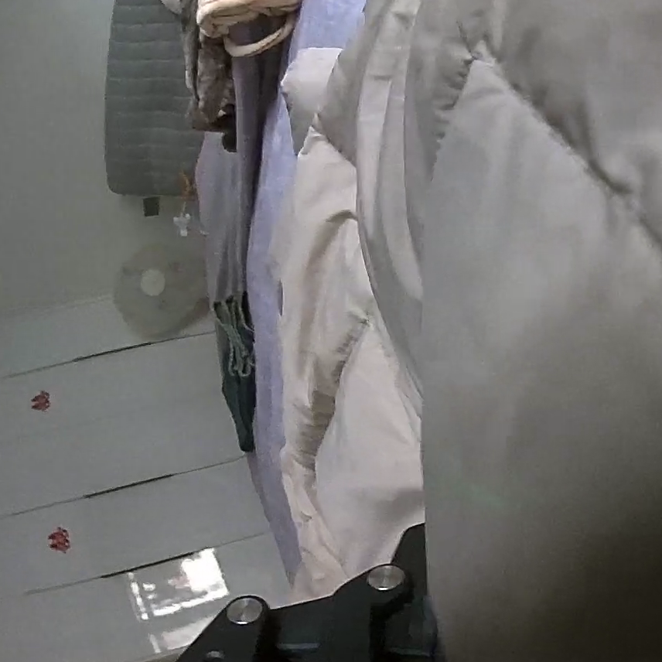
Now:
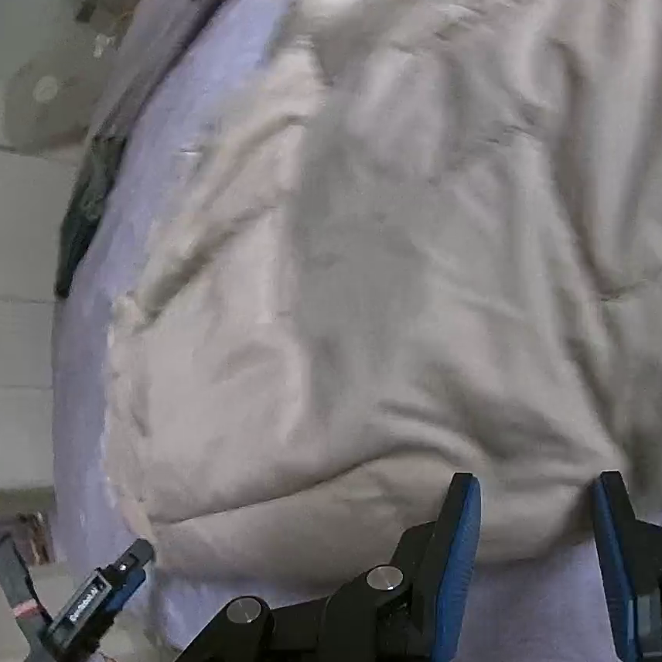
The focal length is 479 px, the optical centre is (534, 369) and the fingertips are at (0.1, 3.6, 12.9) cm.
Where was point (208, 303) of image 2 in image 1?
[342, 446]
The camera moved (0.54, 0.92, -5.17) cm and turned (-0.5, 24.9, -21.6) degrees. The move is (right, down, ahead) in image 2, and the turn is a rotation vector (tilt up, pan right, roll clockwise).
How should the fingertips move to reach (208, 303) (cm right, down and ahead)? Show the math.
Same point in image 1: (342, 446)
Lens distortion: too large to triangulate
Estimated depth ≈ 19.4 cm
Right of the camera ≈ -16.1 cm
Down from the camera ≈ -3.2 cm
Offset = (right, down, depth) - fingertips = (-16.1, -3.2, 19.4) - (0.1, 3.6, 12.9) = (-16.2, -6.8, 6.5) cm
Would closing now pinch that exact spot? no
